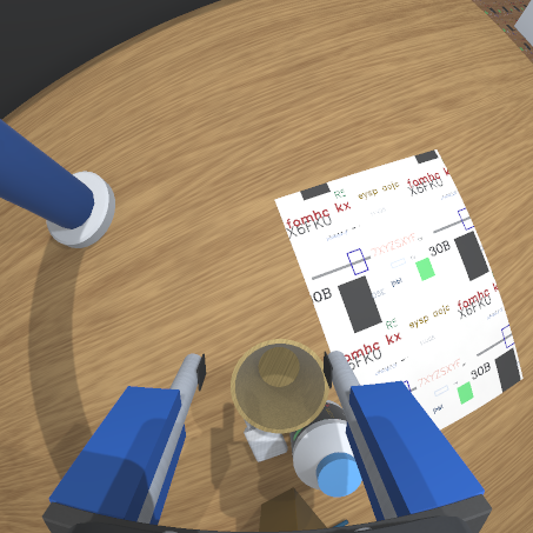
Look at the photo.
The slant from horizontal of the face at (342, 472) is 0 deg.
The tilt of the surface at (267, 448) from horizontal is 0 deg.
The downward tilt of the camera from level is 80 deg.
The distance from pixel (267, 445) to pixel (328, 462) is 113 millimetres.
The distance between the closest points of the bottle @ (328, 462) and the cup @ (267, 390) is 15 millimetres.
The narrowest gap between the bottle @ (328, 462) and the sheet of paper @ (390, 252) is 6 millimetres.
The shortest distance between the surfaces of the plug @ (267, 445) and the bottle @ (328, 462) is 7 millimetres.
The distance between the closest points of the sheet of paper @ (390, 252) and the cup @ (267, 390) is 29 millimetres.
